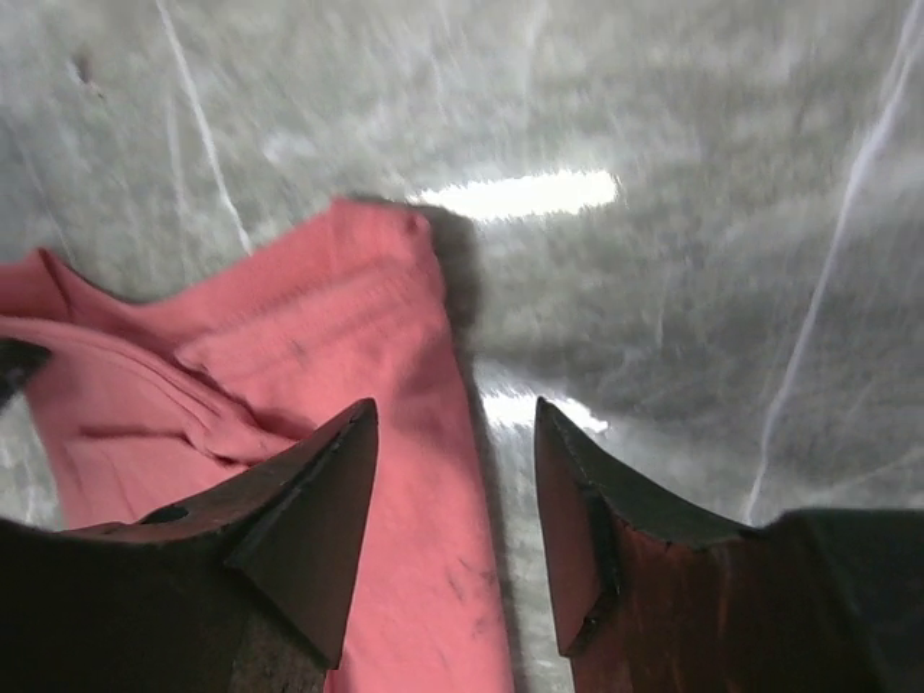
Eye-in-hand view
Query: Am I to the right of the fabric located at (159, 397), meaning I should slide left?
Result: yep
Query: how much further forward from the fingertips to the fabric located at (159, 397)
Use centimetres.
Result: about 3.9cm
